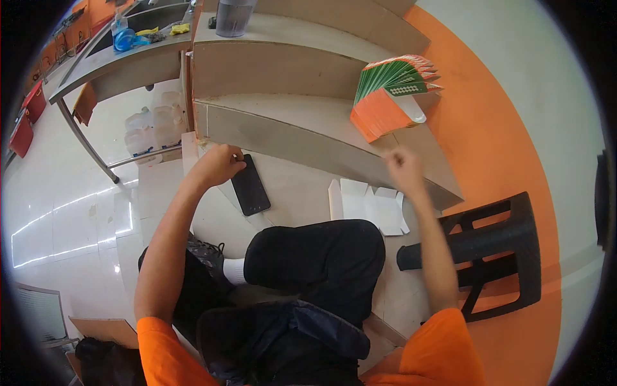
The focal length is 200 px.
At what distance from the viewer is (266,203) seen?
1.577 ft

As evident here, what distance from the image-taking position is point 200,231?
0.547 metres

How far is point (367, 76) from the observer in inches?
16.03

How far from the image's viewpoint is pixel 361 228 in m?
0.409

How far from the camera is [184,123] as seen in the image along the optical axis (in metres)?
0.845

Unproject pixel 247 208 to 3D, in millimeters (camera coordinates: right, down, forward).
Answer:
(-148, 22, 468)

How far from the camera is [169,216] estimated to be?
236mm

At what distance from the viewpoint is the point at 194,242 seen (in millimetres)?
468

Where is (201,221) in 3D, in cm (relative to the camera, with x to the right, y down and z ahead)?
(-33.6, 6.7, 56.0)

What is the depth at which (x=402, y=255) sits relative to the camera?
0.609m

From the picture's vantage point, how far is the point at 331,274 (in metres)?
0.412

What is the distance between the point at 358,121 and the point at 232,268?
51.0cm

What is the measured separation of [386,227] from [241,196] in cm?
46.0

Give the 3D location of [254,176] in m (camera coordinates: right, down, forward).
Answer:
(-0.140, -0.060, 0.498)

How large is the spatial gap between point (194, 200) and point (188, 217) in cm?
2.8

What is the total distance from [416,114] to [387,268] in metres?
0.476

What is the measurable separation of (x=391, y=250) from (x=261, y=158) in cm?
50.2

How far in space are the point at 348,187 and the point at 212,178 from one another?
42.5 cm
